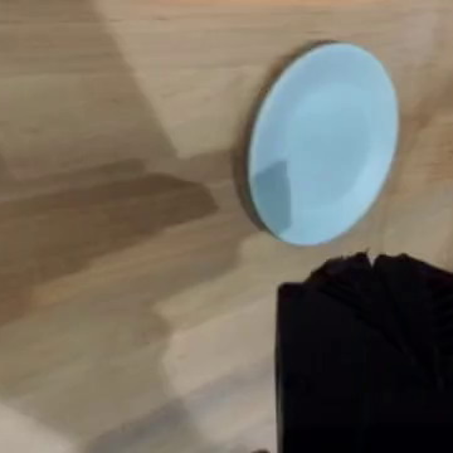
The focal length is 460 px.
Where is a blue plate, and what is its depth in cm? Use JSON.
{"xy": [324, 142], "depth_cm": 26.4}
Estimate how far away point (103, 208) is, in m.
0.20
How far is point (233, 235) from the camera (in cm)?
25.1
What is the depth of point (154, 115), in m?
0.20
